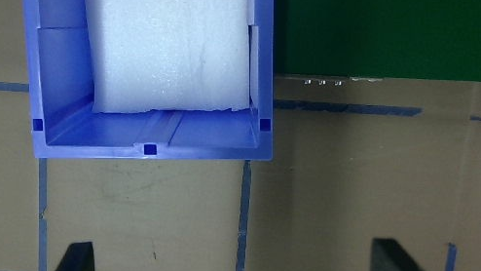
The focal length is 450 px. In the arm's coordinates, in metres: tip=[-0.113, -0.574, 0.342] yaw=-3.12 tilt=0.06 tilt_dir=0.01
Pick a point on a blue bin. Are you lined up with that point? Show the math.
Blue bin: pixel (68, 131)
Where the gripper would land: (226, 110)
Error right in the image ≈ -0.148 m
Error up in the image ≈ -0.008 m
Image right, in the arm's axes = (cos(yaw), sin(yaw)) = (cos(-3.12), sin(-3.12)) = (-1.000, -0.022)
Image up, in the arm's axes = (-sin(yaw), cos(yaw)) = (0.022, -1.000)
Move = error right × image right + error up × image up = -0.148 × (-1.000, -0.022) + (-0.008) × (0.022, -1.000) = (0.148, 0.011) m
Goal = tip + move = (-0.113, -0.574) + (0.148, 0.011) = (0.035, -0.563) m
Distance to move = √(0.148² + 0.011²) = 0.148 m
Lined up (within 0.02 m)? 0.148 ≥ 0.02, so no
